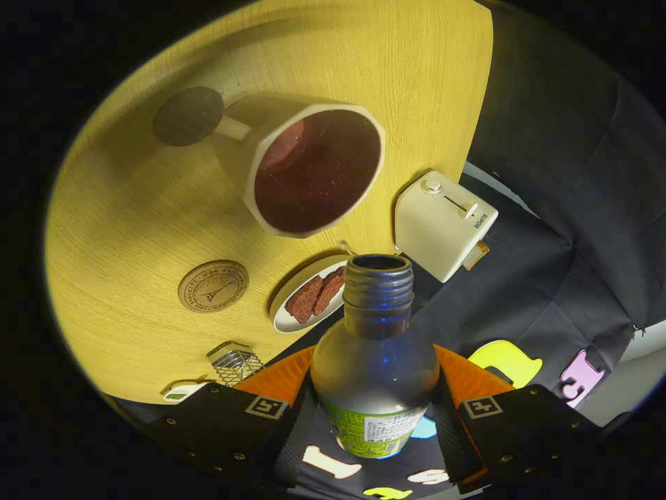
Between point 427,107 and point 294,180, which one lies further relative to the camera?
point 427,107

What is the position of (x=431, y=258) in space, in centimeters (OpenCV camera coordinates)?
(19.4, 1.9, 41.9)

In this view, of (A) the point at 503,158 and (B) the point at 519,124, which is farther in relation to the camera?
(A) the point at 503,158

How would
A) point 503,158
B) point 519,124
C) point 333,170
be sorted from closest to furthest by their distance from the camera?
point 333,170
point 519,124
point 503,158

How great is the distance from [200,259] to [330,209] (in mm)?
160

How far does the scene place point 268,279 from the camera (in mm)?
318

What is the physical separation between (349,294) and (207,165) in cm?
16.7

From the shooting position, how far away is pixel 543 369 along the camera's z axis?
0.417m

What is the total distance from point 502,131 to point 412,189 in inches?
22.84

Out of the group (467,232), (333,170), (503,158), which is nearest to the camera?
(333,170)

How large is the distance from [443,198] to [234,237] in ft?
1.076

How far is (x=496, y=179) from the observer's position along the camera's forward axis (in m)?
0.703

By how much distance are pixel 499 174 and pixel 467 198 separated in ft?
1.923

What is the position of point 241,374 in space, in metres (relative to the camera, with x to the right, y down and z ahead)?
(-0.180, 0.249, 0.330)

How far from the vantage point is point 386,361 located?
0.272 feet

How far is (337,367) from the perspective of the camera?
0.291 feet

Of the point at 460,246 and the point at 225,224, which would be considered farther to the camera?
the point at 460,246

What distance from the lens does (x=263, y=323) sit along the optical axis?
0.377 metres

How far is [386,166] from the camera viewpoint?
31.5 centimetres

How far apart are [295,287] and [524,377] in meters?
0.799

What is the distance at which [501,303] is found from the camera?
566mm

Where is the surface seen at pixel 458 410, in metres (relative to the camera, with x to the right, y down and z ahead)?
(0.045, 0.073, 0.056)

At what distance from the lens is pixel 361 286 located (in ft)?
0.284
